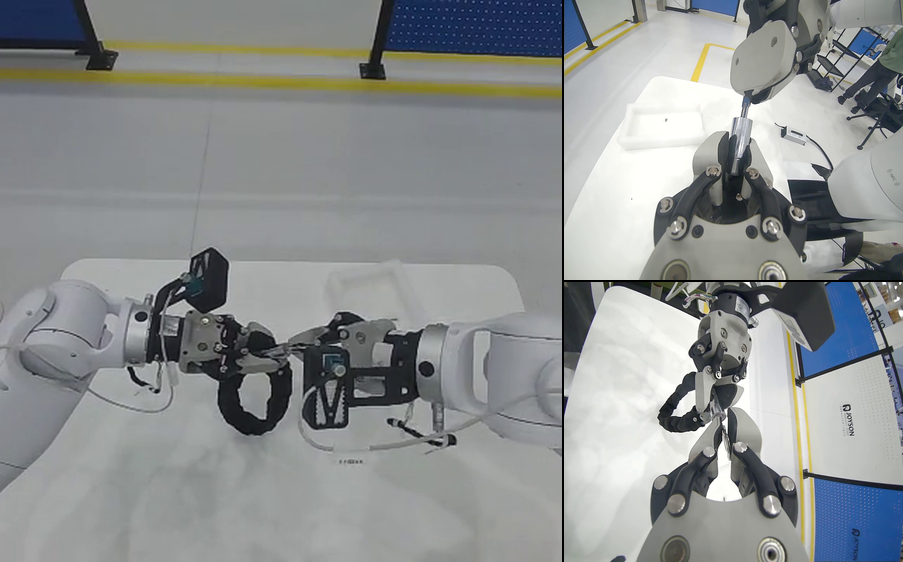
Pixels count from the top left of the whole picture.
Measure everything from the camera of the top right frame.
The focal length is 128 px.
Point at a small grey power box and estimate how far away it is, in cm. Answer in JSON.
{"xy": [794, 135], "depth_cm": 138.8}
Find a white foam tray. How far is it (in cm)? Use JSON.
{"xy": [661, 127], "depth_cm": 43.5}
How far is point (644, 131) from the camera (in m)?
0.414
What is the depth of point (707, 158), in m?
0.082
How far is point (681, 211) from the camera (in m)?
0.062
